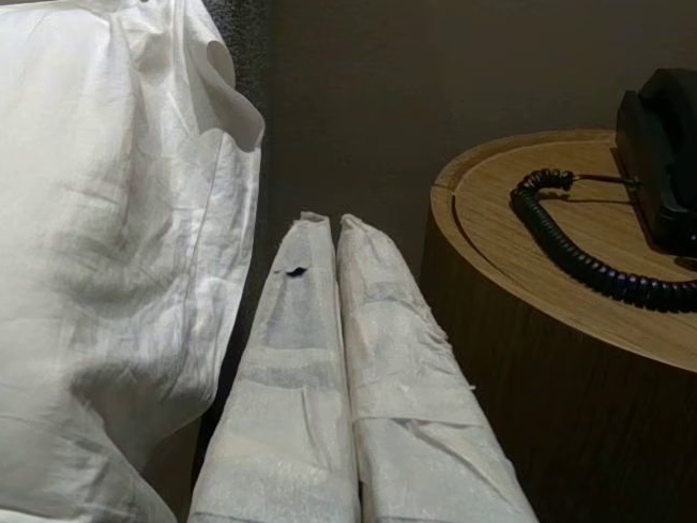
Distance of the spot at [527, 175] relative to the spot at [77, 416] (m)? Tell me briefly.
Somewhere around 0.386 metres.
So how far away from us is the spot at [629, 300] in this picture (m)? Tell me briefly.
0.429 metres from the camera.
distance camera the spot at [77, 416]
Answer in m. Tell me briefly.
Depth: 0.288 metres.
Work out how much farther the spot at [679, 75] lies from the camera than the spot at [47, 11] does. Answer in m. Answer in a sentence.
The spot at [679, 75] is 0.103 metres farther back.
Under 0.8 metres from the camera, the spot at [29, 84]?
Yep
